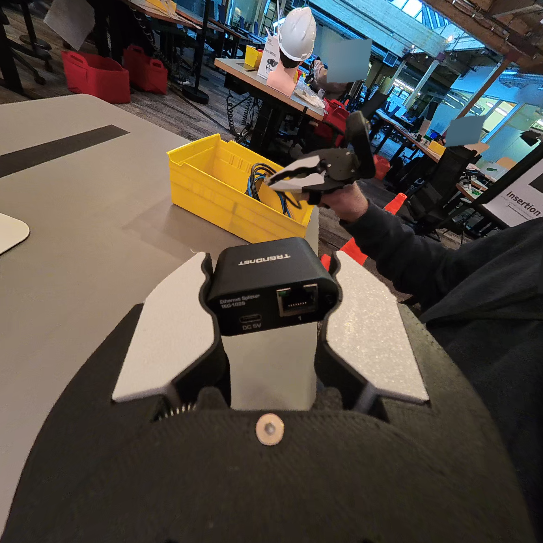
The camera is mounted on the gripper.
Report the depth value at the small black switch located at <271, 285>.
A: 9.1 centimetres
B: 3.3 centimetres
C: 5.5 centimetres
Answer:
A: 9.1 centimetres
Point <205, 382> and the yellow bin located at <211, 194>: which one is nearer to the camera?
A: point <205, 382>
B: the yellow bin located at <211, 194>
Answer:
A: point <205, 382>
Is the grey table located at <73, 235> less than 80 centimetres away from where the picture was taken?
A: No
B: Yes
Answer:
B: Yes
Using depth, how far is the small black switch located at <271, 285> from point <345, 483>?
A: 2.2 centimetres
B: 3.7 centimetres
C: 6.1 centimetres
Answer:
C: 6.1 centimetres
